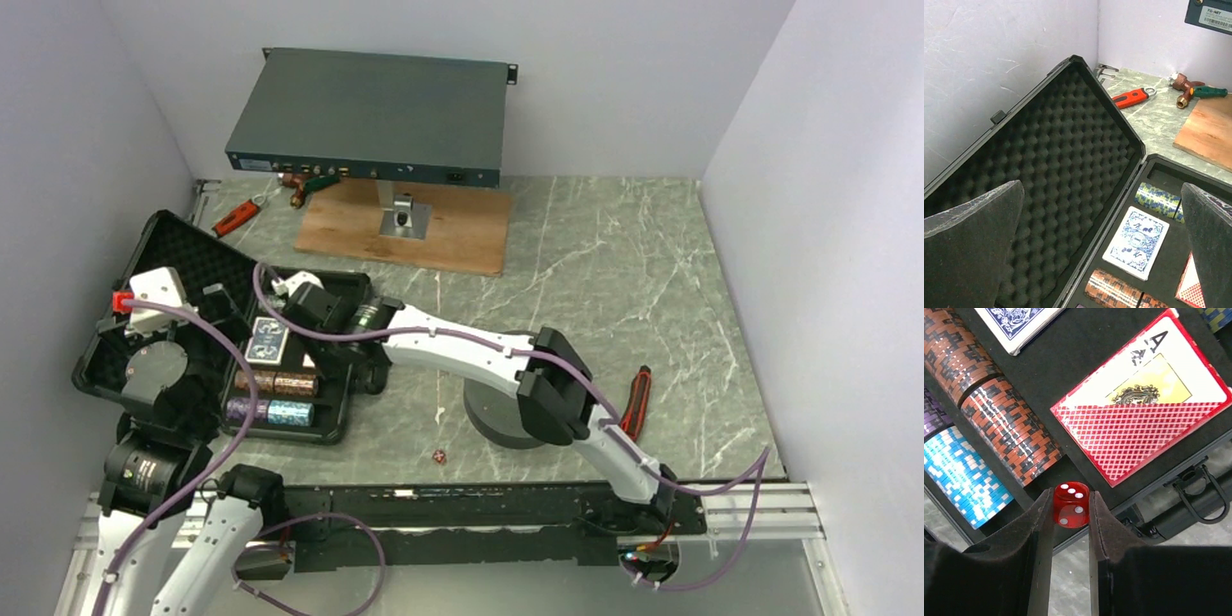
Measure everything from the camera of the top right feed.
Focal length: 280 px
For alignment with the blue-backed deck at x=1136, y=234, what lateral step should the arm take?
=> right: 1.6 inches
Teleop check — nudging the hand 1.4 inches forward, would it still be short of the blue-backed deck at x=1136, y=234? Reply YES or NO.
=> YES
